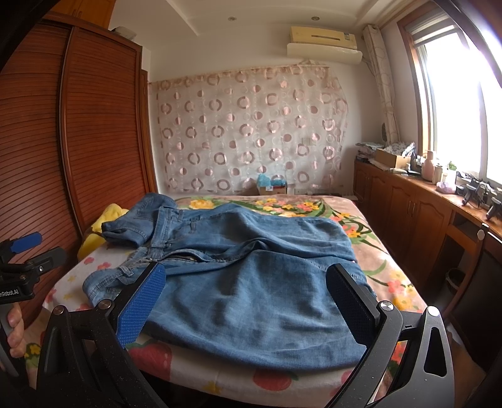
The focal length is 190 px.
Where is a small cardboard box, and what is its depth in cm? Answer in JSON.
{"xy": [272, 189], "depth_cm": 208.9}
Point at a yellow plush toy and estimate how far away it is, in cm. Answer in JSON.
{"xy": [112, 211], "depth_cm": 76.7}
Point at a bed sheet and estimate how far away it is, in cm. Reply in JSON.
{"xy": [190, 368], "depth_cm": 17.7}
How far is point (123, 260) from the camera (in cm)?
41.1
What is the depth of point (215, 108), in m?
2.021
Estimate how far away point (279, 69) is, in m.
1.773
